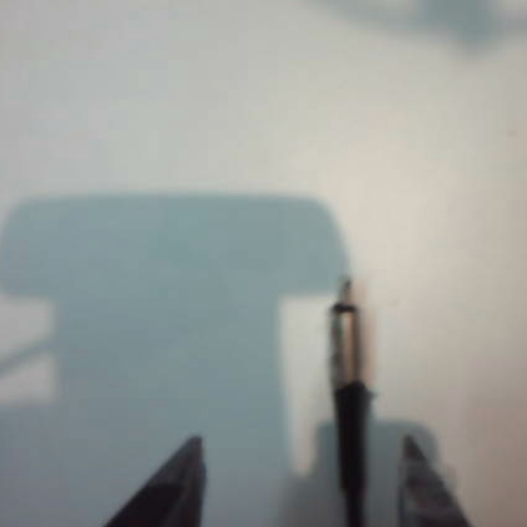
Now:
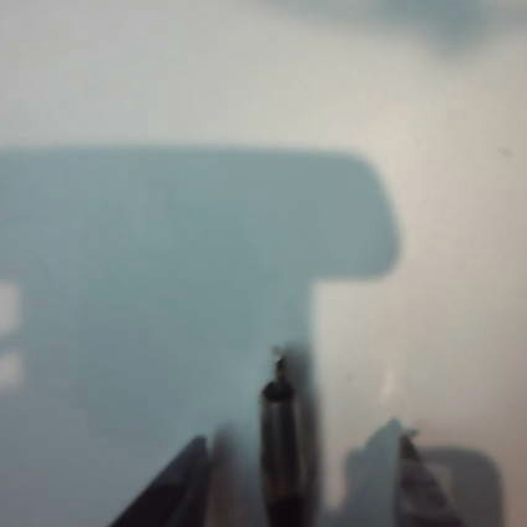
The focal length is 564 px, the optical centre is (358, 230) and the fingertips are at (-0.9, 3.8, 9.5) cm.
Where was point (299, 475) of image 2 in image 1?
[362, 368]
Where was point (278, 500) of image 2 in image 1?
[344, 386]
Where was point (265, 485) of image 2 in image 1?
[334, 376]
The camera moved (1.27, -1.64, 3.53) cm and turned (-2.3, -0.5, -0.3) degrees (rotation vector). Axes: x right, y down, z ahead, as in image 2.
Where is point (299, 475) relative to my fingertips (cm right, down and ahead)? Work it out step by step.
Match in image 1: (362, 368)
Lens distortion: small
Corrected for the turn = (362, 368) rotated by (2.3, 0.5, 0.3) degrees = (366, 344)
Parallax in y = 344 - 475 = -131 px
Pixels from centre = 344 - 230 = 114 px
Depth = (focal length * move down - pixels from centre * move ahead) / parallax = (564 * (-1.64) - 114 * 3.53) / (-131) = (-924.96 - 402.42) / (-131) = -1327.38 / (-131) = 10.1 cm
Right of the camera = (x - centre x) * depth / focal length = (299 - 358) * 10.1 / 564 = -1.1 cm
Down from the camera = (y - centre y) * depth / focal length = (475 - 230) * 10.1 / 564 = 4.4 cm
Offset = (right, down, depth) - fingertips = (-1.1, 4.4, 10.1) - (-0.9, 3.8, 9.5) = (-0.2, 0.6, 0.6) cm
Would the fingertips close on that exact spot? yes
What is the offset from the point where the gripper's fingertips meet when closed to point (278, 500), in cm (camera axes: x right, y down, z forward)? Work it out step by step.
Match in image 1: (344, 386)
Lens distortion: small
Corrected for the turn = (344, 386) rotated by (2.3, 0.5, 0.3) degrees = (348, 362)
Parallax in y = 362 - 500 = -138 px
Pixels from centre = 362 - 230 = 132 px
Depth = (focal length * move down - pixels from centre * move ahead) / parallax = (564 * (-1.64) - 132 * 3.53) / (-138) = (-924.96 - 465.96) / (-138) = -1390.92 / (-138) = 10.1 cm
Right of the camera = (x - centre x) * depth / focal length = (278 - 358) * 10.1 / 564 = -1.4 cm
Down from the camera = (y - centre y) * depth / focal length = (500 - 230) * 10.1 / 564 = 4.8 cm
Offset = (right, down, depth) - fingertips = (-1.4, 4.8, 10.1) - (-0.9, 3.8, 9.5) = (-0.5, 1.0, 0.6) cm
Would the fingertips close on that exact spot? maybe
